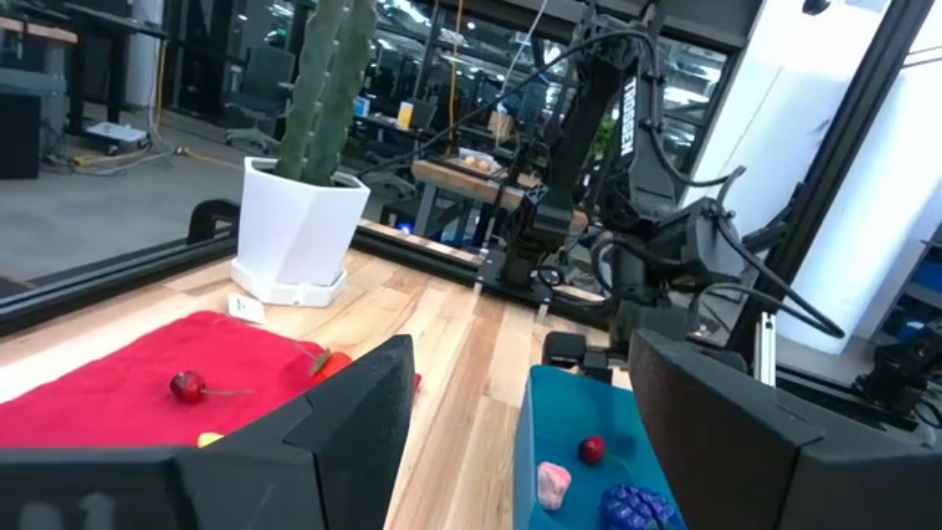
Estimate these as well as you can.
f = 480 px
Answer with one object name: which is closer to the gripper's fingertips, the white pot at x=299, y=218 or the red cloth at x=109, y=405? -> red cloth
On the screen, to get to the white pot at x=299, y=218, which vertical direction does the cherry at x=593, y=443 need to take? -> up
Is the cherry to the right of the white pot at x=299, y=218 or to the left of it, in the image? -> right
